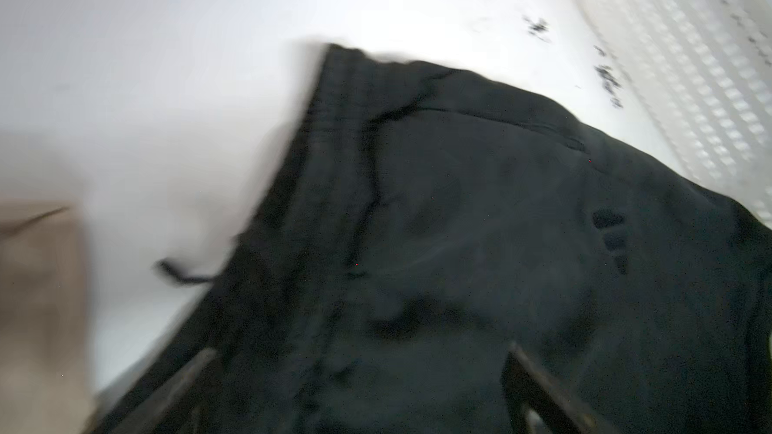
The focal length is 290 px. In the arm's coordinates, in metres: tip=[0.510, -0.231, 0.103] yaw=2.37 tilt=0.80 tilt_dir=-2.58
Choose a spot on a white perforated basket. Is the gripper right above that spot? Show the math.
White perforated basket: at (678, 3)
Going straight down, the gripper lands at: (324, 335)
Error right in the picture ~ 0.276 m
Error up in the picture ~ 0.232 m
Picture right, in the arm's axes = (cos(yaw), sin(yaw)) = (cos(2.37), sin(2.37)) = (-0.717, 0.697)
Picture up, in the arm's axes = (-sin(yaw), cos(yaw)) = (-0.697, -0.717)
Move = error right * picture right + error up * picture up = 0.276 * (-0.717, 0.697) + 0.232 * (-0.697, -0.717) = (-0.360, 0.026) m
Goal = tip + move = (0.510, -0.231) + (-0.360, 0.026) = (0.150, -0.205) m
Length of the move = sqrt((-0.360)**2 + 0.026**2) = 0.361 m
Lined up (within 0.02 m)? 0.361 >= 0.02, so no
